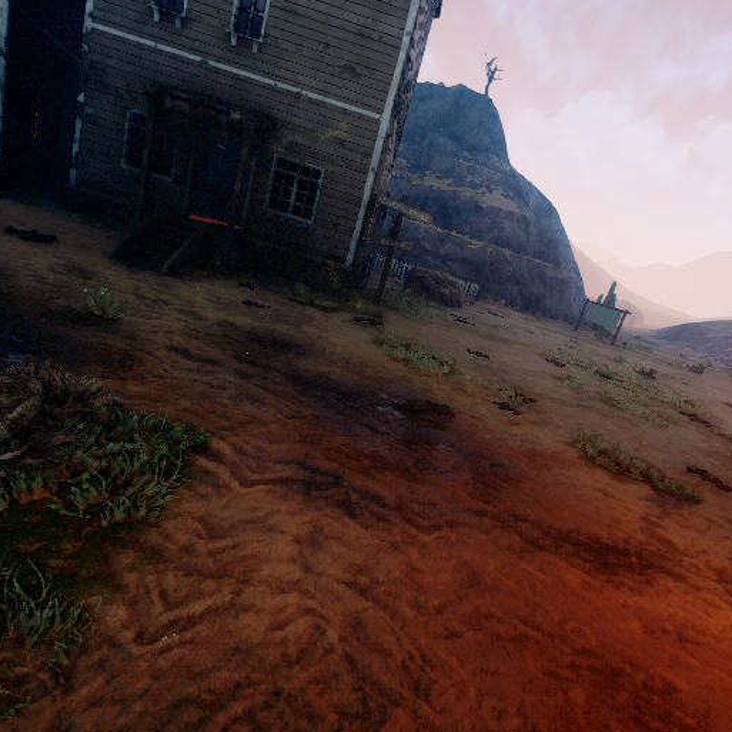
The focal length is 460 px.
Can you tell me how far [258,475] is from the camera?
3.64 m

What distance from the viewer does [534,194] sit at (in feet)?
159

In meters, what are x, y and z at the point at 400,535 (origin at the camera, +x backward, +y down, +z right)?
(-3.38, 1.27, 0.27)

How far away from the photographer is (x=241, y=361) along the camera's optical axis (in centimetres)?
613

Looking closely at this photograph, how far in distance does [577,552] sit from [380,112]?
39.7 ft

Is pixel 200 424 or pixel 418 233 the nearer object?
pixel 200 424

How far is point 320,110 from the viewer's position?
1246cm

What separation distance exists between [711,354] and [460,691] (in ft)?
171

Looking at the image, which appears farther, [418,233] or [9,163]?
[418,233]

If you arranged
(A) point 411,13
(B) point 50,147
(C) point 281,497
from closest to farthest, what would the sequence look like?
(C) point 281,497, (A) point 411,13, (B) point 50,147

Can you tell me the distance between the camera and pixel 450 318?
1578cm

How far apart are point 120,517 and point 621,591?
11.8 feet

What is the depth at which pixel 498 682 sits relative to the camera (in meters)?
2.36

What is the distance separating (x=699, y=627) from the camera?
3.21 metres

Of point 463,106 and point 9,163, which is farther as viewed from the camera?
point 463,106

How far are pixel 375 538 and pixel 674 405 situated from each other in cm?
1269

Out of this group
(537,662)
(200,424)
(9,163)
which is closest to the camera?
(537,662)

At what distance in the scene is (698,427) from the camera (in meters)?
10.5

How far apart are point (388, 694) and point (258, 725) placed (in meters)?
0.61

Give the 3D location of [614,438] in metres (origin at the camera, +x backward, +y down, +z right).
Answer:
(-7.54, 1.25, 4.28)

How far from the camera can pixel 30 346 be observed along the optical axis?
4.83 m

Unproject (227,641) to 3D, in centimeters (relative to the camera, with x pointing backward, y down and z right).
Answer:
(-225, 134, -66)

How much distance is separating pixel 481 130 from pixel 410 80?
1566 inches
